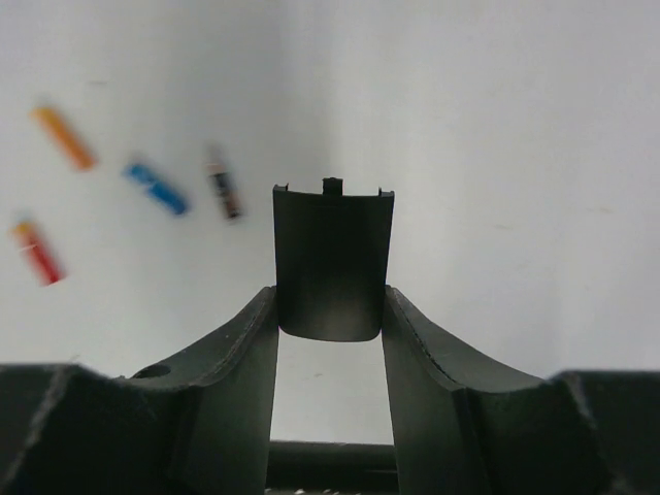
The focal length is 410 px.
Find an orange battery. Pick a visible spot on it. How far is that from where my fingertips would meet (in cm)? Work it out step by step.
Where the fingertips would meet: pixel (331, 295), depth: about 14.9 cm
Orange battery: pixel (46, 116), depth: about 24.9 cm
Forward = object depth - fingertip depth = 24.9 - 14.9 = 10.0 cm
Right of the fingertips: about -17.9 cm
Down from the fingertips: about -10.1 cm
Total distance = sqrt(forward^2 + right^2 + down^2) = sqrt(10.0^2 + (-17.9)^2 + (-10.1)^2) = 22.9 cm
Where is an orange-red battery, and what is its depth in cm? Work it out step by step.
Location: (35, 250)
Opposite edges: (19, 223), (54, 282)
Apparent size = sqrt((54 - 19)^2 + (282 - 223)^2) = 69 px
Actual size: about 4.5 cm
Depth = focal length * actual size / apparent size = 410 * 4.5 / 69 = 26.7 cm
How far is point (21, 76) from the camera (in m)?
0.247
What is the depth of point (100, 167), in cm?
25.7
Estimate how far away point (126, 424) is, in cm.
4.3
